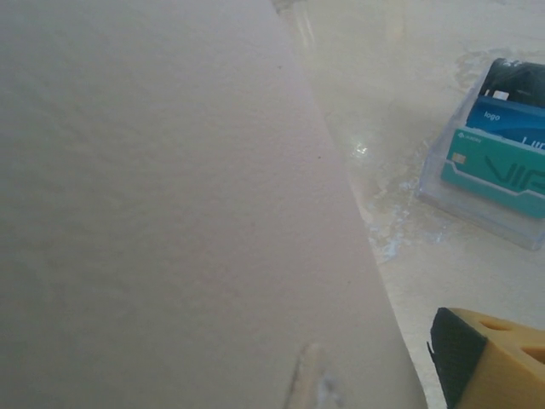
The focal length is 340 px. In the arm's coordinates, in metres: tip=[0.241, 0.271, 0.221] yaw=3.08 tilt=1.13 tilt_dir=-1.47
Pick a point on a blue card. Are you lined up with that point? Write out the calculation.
Blue card: pixel (511, 119)
Going straight down, the gripper lands at: (361, 401)
Gap right in the image ~ 0.158 m
Gap up in the image ~ 0.192 m
Image right, in the arm's axes = (cos(yaw), sin(yaw)) = (cos(3.08), sin(3.08)) = (-0.998, 0.062)
Image up, in the arm's axes = (-sin(yaw), cos(yaw)) = (-0.062, -0.998)
Move = gap right * image right + gap up * image up = 0.158 * (-0.998, 0.062) + 0.192 * (-0.062, -0.998) = (-0.170, -0.182) m
Goal = tip + move = (0.241, 0.271) + (-0.170, -0.182) = (0.071, 0.089) m
Length of the move = sqrt((-0.170)**2 + (-0.182)**2) = 0.249 m
Lined up (within 0.02 m)? 0.249 >= 0.02, so no
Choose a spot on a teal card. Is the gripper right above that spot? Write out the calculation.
Teal card: pixel (494, 175)
Going straight down, the gripper lands at: (361, 401)
Gap right in the image ~ 0.138 m
Gap up in the image ~ 0.160 m
Image right, in the arm's axes = (cos(yaw), sin(yaw)) = (cos(3.08), sin(3.08)) = (-0.998, 0.062)
Image up, in the arm's axes = (-sin(yaw), cos(yaw)) = (-0.062, -0.998)
Move = gap right * image right + gap up * image up = 0.138 * (-0.998, 0.062) + 0.160 * (-0.062, -0.998) = (-0.148, -0.151) m
Goal = tip + move = (0.241, 0.271) + (-0.148, -0.151) = (0.093, 0.120) m
Length of the move = sqrt((-0.148)**2 + (-0.151)**2) = 0.211 m
Lined up (within 0.02 m)? 0.211 >= 0.02, so no
